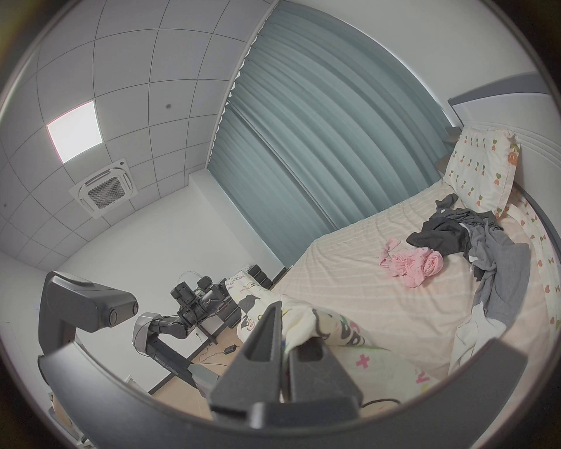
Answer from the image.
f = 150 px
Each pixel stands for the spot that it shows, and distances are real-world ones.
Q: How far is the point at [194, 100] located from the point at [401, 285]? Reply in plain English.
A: The point at [194, 100] and the point at [401, 285] sit about 2.8 metres from each other.
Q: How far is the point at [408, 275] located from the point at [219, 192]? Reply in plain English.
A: The point at [408, 275] and the point at [219, 192] sit about 3.4 metres from each other.
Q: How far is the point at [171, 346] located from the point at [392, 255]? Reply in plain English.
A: The point at [171, 346] and the point at [392, 255] sit about 3.4 metres from each other.
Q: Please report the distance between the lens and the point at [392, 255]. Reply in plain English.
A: Looking through the camera, the point at [392, 255] is about 0.6 metres away.
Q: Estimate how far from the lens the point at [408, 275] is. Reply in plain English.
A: The camera sees the point at [408, 275] at a depth of 0.5 metres.
